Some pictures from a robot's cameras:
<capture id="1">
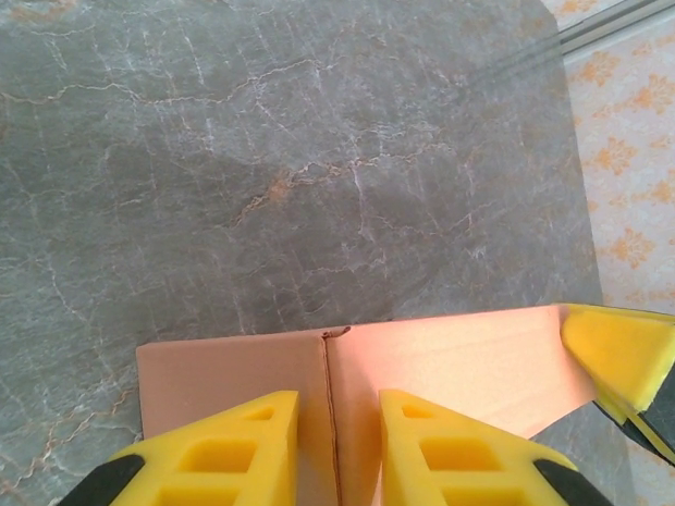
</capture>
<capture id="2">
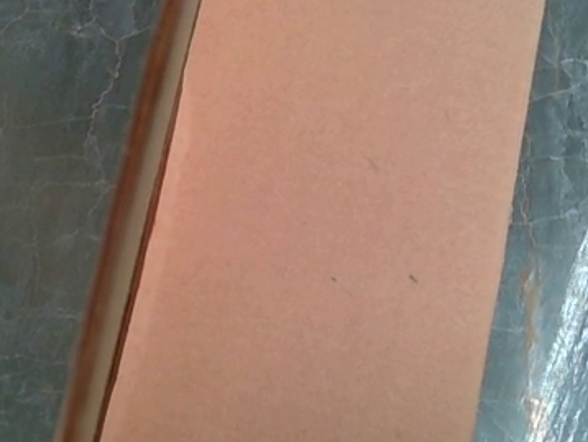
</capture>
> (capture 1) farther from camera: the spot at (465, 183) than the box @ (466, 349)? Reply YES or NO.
YES
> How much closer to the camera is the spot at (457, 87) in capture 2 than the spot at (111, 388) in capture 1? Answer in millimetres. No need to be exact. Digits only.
77
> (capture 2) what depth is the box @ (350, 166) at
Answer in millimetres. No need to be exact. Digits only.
69
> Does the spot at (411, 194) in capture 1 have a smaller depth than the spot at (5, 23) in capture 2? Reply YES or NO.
NO
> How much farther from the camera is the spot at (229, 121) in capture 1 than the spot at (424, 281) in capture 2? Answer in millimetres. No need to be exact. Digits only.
132
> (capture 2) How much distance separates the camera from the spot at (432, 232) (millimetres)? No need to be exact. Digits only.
70
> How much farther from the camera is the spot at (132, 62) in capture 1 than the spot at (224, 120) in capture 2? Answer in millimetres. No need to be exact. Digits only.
104
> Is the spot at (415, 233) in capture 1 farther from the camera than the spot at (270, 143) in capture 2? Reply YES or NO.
YES
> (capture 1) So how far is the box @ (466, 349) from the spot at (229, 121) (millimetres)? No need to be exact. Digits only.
147
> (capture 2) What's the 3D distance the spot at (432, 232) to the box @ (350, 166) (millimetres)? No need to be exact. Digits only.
11
